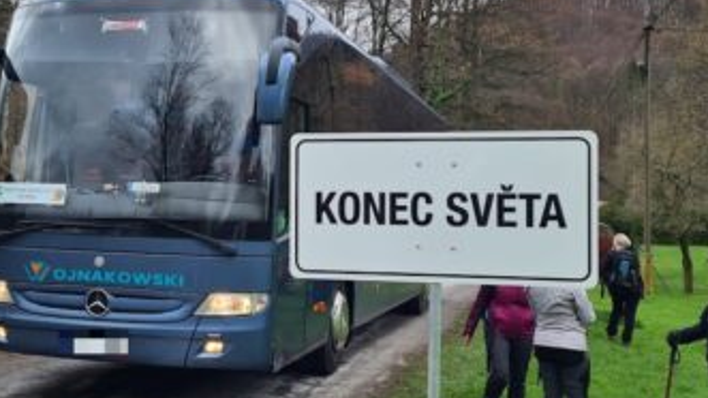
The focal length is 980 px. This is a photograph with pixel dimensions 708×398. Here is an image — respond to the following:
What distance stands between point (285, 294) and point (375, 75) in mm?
4702

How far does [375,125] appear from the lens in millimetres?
11300

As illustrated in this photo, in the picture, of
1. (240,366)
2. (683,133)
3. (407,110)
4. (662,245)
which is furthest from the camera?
(662,245)

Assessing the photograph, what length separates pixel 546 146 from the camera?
145 inches

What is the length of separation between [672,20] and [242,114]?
2440cm

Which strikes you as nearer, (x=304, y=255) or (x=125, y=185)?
(x=304, y=255)

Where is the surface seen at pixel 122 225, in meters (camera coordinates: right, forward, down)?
(-1.73, 7.23, 0.20)

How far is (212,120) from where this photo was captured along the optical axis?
7375 millimetres

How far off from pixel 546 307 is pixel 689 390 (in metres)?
5.42

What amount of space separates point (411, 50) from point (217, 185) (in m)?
32.2

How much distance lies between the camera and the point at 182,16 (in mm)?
7670

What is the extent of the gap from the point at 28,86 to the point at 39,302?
1718 millimetres

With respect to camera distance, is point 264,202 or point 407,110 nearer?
point 264,202

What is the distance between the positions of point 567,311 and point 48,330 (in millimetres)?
3832

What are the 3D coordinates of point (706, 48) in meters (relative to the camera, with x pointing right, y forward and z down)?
(11.04, 31.94, -4.77)

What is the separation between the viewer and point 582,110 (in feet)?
130

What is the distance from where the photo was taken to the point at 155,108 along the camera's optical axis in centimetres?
739

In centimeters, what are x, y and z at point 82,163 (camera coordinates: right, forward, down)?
(-208, 736, -27)

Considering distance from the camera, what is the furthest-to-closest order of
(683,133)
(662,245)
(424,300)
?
(662,245) → (683,133) → (424,300)

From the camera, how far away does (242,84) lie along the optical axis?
7.50 meters

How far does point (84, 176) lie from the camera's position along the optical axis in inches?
289

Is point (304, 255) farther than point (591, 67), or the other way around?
point (591, 67)

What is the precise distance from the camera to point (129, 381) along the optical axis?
8.81m
